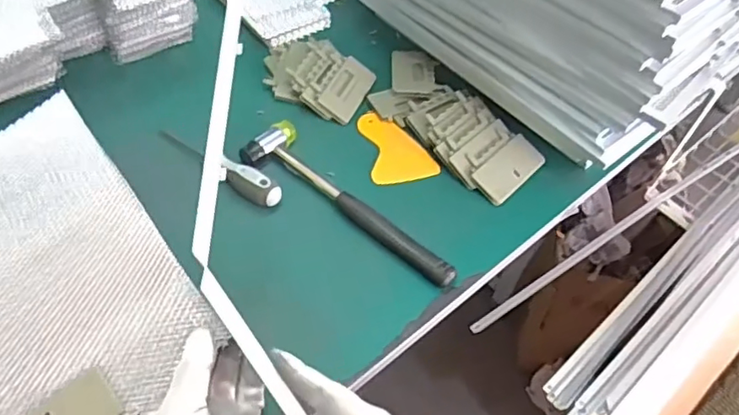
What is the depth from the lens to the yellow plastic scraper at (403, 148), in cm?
64.0
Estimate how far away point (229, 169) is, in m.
0.577
